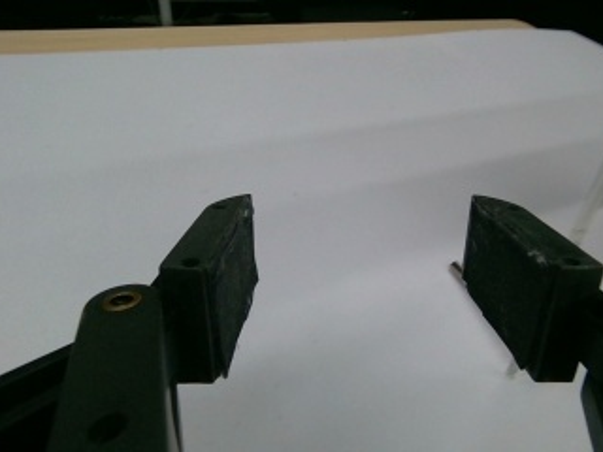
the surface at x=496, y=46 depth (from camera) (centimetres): 52
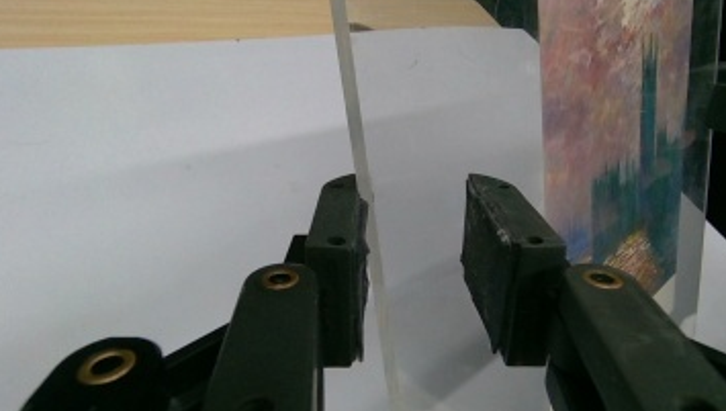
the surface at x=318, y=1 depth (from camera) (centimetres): 46
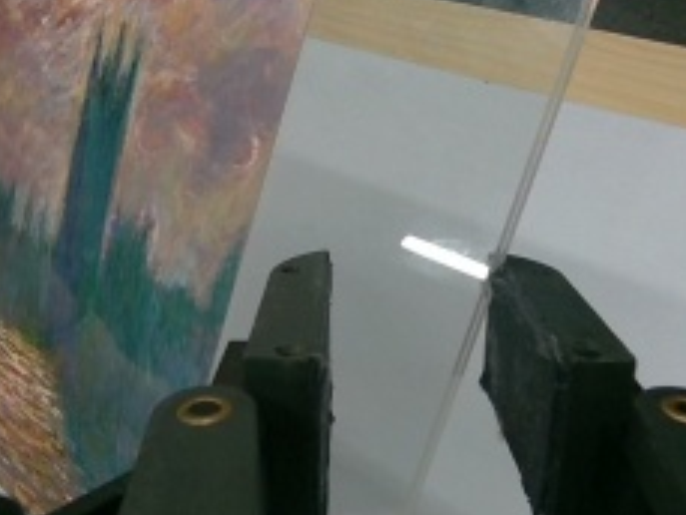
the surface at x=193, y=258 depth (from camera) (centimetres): 14
